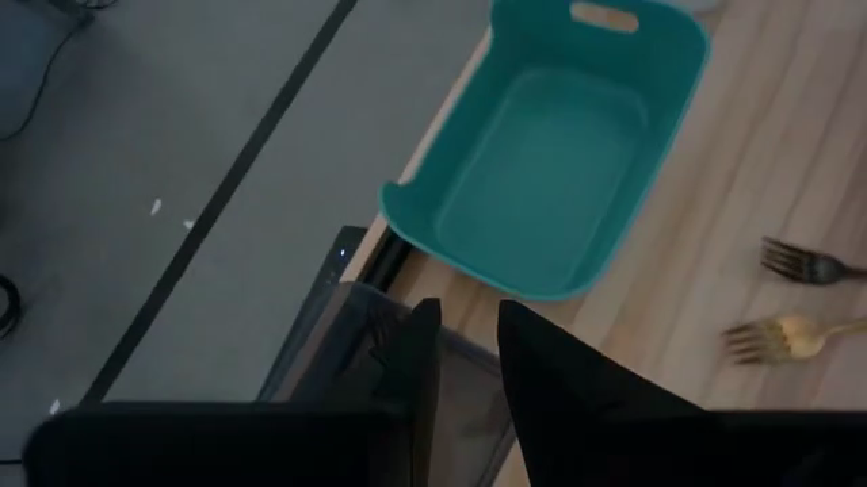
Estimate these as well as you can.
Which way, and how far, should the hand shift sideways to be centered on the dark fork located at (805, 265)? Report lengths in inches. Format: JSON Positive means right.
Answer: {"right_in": 8.8}
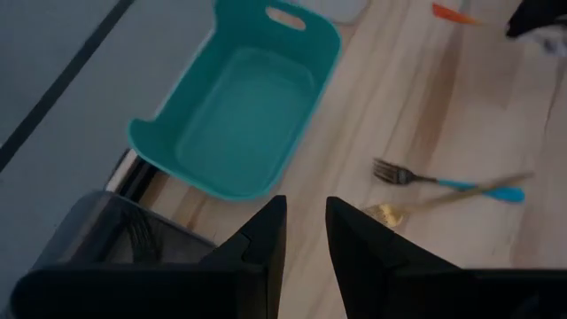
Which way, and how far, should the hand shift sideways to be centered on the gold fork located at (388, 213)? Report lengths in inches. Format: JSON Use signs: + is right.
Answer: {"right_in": 3.9}
